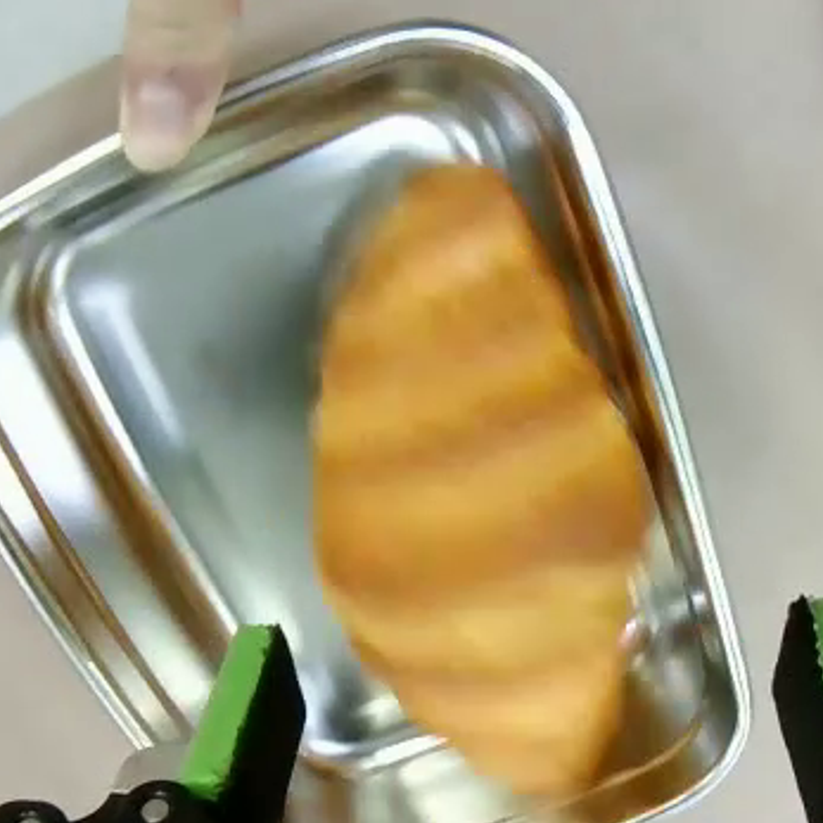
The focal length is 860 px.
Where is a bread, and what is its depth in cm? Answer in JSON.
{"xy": [468, 477], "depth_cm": 15.4}
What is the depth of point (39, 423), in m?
0.18
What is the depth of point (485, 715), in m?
0.17
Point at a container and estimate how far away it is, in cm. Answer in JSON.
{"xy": [24, 364], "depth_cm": 17.3}
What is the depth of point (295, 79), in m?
0.13
